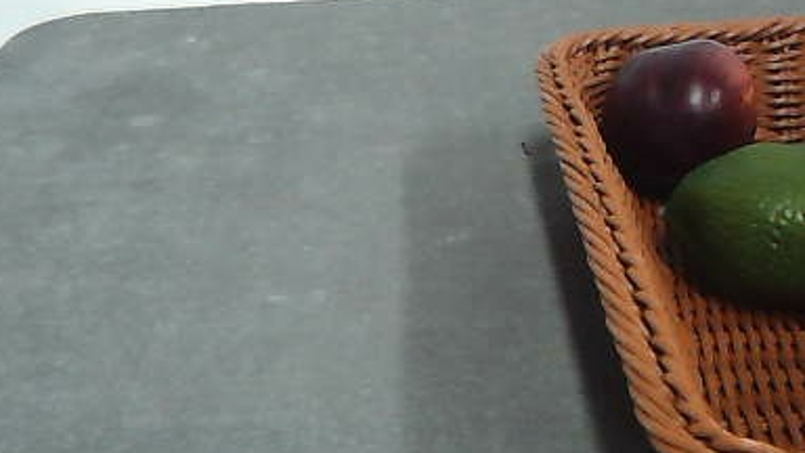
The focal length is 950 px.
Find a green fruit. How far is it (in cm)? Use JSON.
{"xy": [793, 225], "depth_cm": 30.1}
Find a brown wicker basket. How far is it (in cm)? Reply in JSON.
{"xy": [755, 401], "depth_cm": 29.3}
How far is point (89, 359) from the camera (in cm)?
34.7
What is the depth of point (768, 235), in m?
0.305
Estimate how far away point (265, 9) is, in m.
0.705
